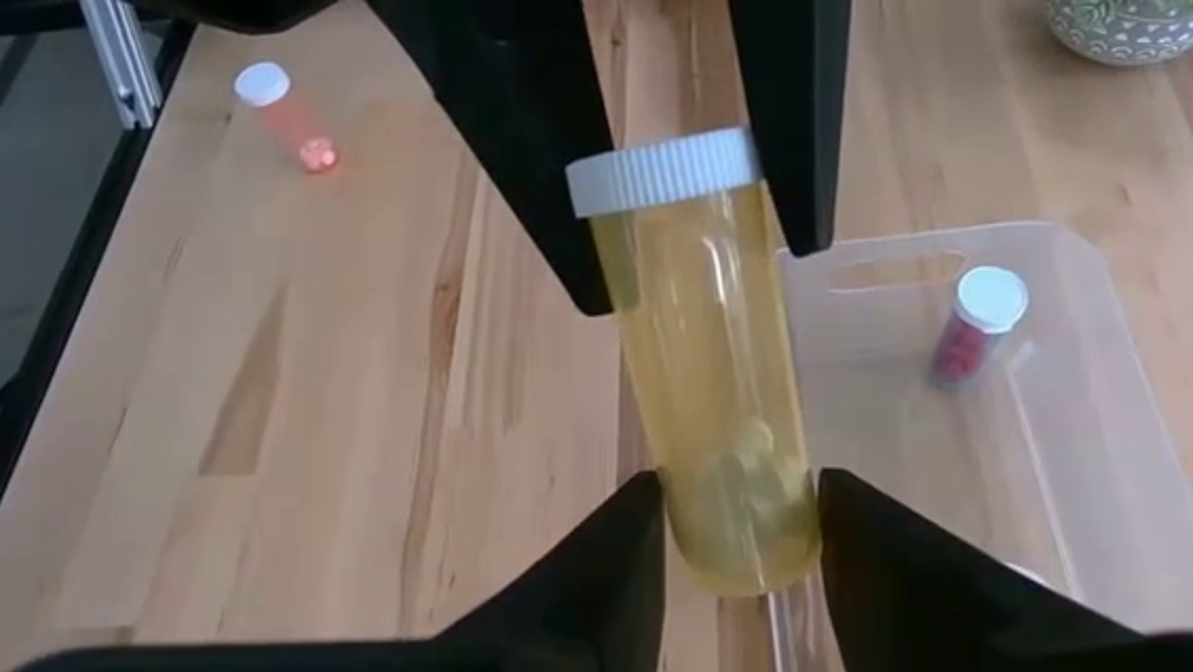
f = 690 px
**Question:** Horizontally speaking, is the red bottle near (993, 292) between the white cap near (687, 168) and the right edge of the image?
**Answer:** Yes

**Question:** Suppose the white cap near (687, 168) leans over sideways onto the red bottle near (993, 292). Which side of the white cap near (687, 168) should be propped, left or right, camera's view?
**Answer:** Right

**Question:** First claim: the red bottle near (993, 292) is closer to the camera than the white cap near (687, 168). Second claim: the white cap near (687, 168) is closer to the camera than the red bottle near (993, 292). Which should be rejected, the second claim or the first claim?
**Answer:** The first claim

